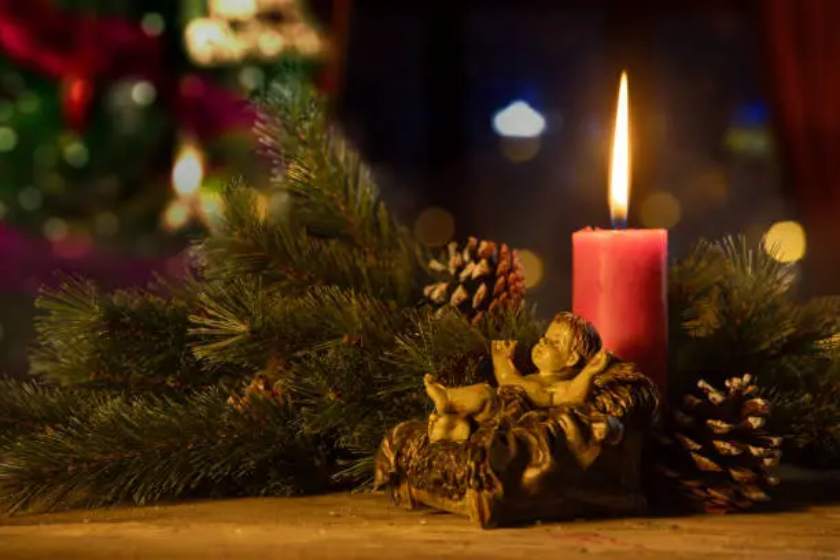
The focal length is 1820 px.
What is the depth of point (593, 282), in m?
0.81
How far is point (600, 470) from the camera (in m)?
0.76
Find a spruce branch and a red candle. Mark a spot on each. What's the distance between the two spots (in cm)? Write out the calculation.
Spruce branch: at (331, 180), depth ~ 90.8 cm
Red candle: at (625, 272), depth ~ 80.7 cm
Difference in the image plane ~ 14.3 cm
Depth difference = 90.8 - 80.7 = 10.1 cm
Distance = sqrt(difference in the image plane**2 + depth difference**2) = sqrt(14.3**2 + 10.1**2) = 17.5 cm
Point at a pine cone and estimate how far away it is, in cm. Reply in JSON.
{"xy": [718, 448], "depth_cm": 78.9}
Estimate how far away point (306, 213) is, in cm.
92.0
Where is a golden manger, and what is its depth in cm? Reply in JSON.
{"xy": [530, 437], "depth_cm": 74.7}
